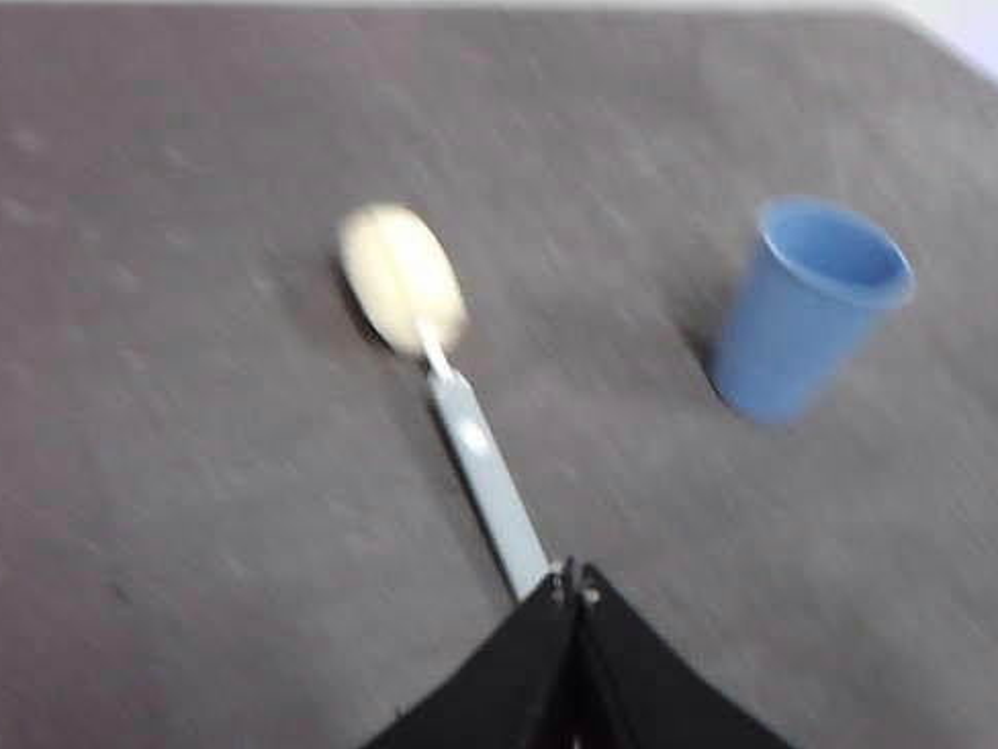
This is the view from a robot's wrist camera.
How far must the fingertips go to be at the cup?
roughly 37.0 centimetres
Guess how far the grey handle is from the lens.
roughly 44.2 centimetres
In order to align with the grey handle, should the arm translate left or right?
left
